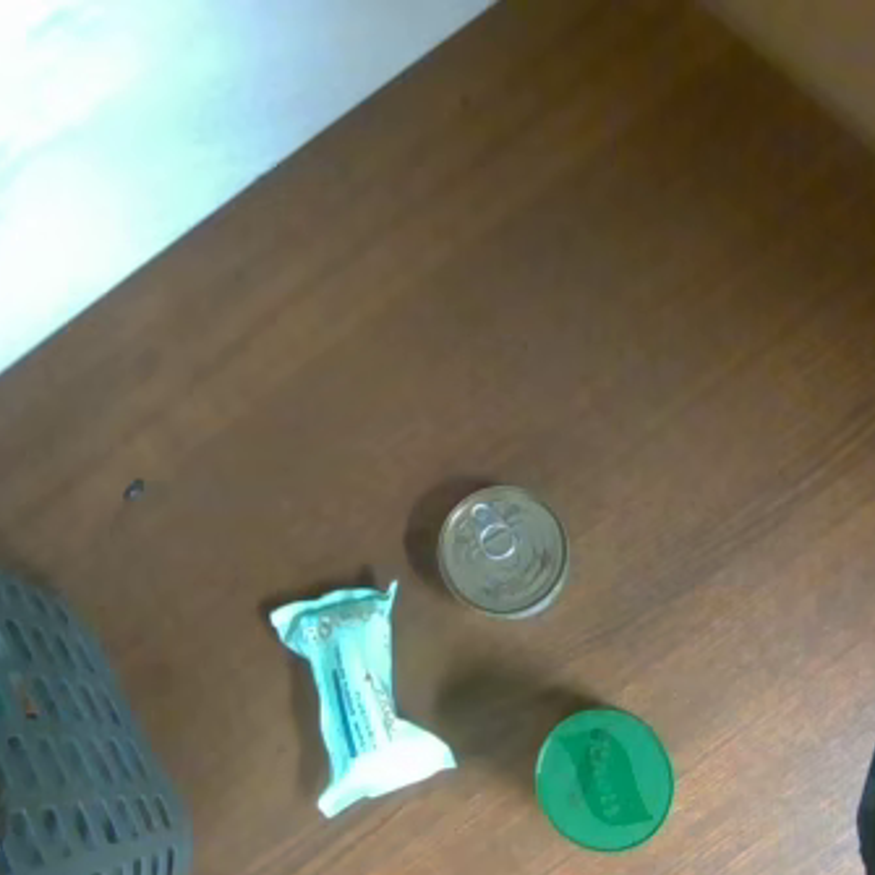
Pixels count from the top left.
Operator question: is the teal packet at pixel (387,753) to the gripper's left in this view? Yep
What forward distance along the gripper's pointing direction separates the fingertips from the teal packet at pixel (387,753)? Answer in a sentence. Along the tool axis, the teal packet at pixel (387,753) sits beyond the tool tip by 27.9 cm.
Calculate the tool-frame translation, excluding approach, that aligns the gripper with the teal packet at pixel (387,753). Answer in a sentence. To line the gripper up with the teal packet at pixel (387,753) in its own frame, it should move 2.8 cm to the left and 25.8 cm down.
